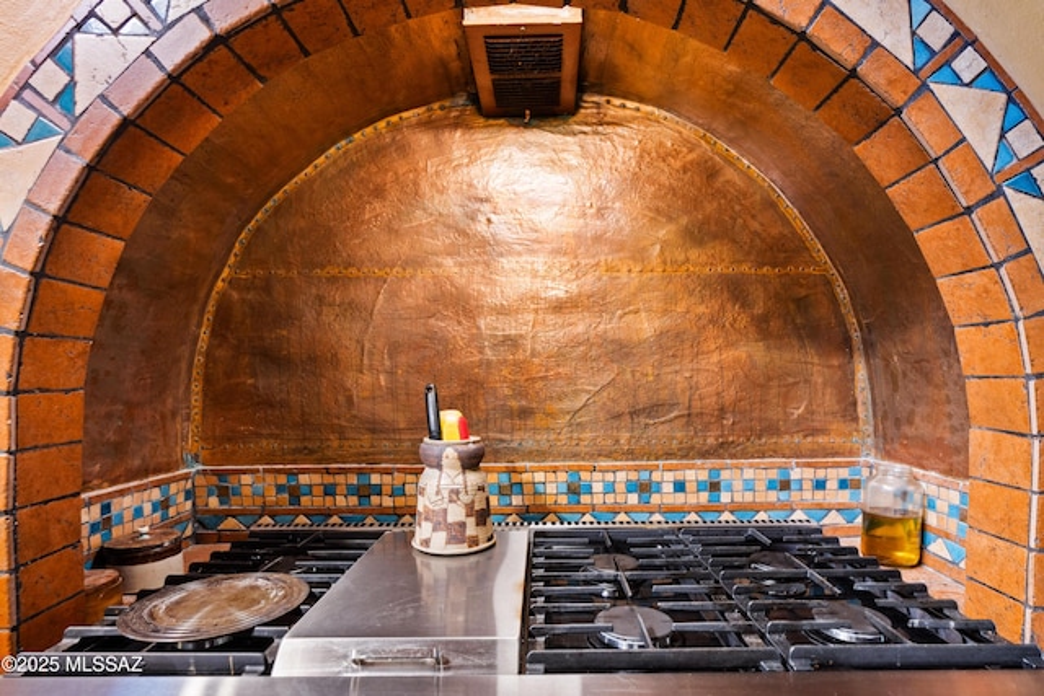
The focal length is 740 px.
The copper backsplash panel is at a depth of 1.54 m.
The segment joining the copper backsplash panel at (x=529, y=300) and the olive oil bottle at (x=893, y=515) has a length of 0.82 m.
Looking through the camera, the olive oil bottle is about 1.43 m away.
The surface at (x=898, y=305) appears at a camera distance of 1.41 m.
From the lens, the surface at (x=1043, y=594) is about 0.98 m away.
